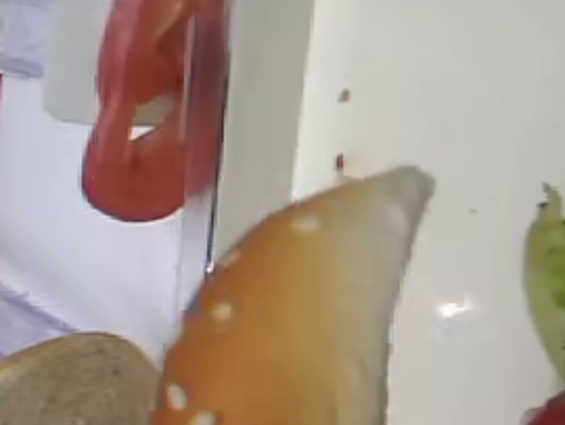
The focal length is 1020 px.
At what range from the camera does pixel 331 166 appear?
0.31 meters

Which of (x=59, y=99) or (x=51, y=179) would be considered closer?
(x=59, y=99)

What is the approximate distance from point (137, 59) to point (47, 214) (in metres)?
0.12

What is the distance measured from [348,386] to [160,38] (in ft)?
0.79

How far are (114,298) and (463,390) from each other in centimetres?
16.1

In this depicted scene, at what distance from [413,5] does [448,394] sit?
108mm

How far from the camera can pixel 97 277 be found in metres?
0.40

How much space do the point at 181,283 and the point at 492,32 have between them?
123mm

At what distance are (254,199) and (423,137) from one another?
5.9 centimetres

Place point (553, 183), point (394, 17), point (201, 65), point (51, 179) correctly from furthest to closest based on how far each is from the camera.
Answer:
point (51, 179)
point (201, 65)
point (394, 17)
point (553, 183)

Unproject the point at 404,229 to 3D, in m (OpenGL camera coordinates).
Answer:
(0.012, -0.002, -0.103)

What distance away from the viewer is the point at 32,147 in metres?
0.42

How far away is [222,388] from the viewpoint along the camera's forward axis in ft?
0.29

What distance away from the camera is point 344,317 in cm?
9.4

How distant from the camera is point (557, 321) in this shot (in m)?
0.22

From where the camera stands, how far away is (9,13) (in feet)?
1.41

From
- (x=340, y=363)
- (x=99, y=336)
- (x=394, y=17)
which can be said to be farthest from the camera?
(x=99, y=336)

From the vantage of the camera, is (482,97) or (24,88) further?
(24,88)

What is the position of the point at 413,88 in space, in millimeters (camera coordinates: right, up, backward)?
(36, 34, -287)

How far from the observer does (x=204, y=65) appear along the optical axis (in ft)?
1.02

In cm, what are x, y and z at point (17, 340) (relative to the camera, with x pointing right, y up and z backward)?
(-11.6, -5.6, -44.0)

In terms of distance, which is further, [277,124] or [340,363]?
[277,124]

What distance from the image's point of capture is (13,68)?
0.43 m
